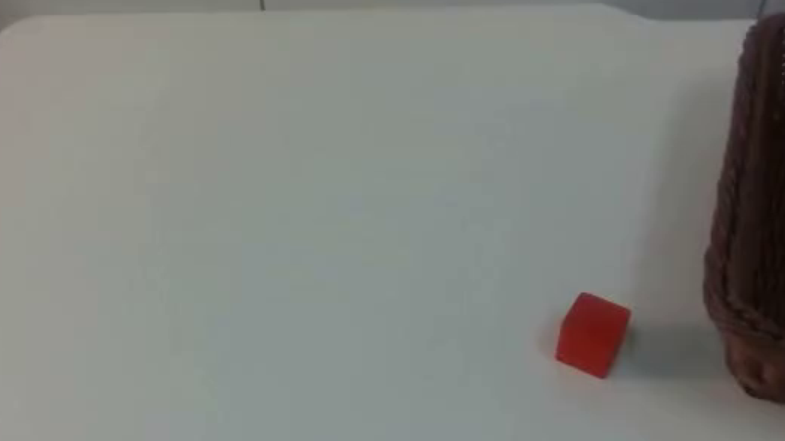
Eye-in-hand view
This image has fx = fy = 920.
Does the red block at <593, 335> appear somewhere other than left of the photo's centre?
yes
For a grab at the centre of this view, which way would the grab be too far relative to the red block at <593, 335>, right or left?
left
